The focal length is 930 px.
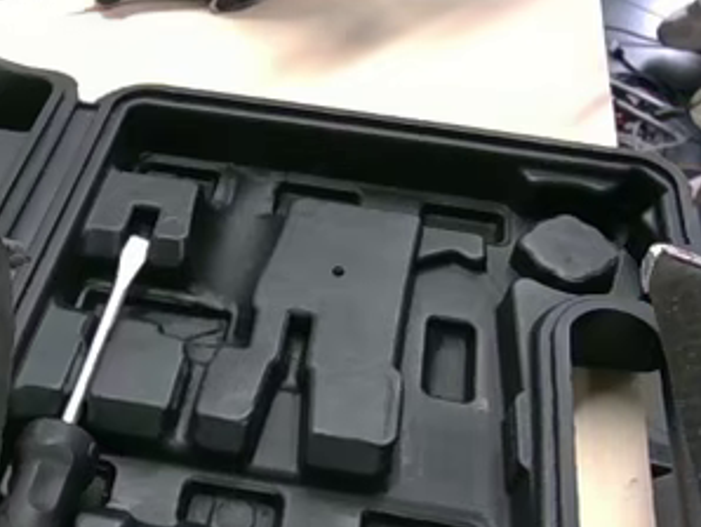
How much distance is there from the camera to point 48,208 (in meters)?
0.263

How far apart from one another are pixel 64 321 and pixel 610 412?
0.505 ft

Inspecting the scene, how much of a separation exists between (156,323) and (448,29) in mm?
204

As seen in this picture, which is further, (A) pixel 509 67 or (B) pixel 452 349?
(A) pixel 509 67

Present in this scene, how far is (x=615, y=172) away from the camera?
0.301 metres

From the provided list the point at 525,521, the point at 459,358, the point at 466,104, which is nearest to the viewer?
the point at 525,521

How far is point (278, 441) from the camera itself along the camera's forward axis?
233 mm

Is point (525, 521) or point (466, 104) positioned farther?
point (466, 104)

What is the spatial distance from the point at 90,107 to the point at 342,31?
0.130 m

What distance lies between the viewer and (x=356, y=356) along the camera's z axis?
0.800 ft

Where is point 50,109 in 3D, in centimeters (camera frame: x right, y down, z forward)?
(-9.5, -4.9, 29.0)

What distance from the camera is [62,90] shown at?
29.8cm

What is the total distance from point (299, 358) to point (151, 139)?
0.336 ft

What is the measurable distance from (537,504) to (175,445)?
3.50 inches

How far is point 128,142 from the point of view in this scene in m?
0.300

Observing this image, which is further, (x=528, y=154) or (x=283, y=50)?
(x=283, y=50)

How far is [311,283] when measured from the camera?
0.856ft

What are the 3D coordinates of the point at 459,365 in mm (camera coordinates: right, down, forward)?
(31, 30, 269)

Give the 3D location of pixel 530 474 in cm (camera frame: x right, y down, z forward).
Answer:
(4.3, 5.1, 22.1)

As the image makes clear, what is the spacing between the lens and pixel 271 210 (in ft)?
0.972

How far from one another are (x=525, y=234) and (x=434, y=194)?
0.035m

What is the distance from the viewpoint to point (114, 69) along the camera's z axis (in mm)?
359

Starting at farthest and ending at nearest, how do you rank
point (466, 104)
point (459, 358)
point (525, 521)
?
1. point (466, 104)
2. point (459, 358)
3. point (525, 521)
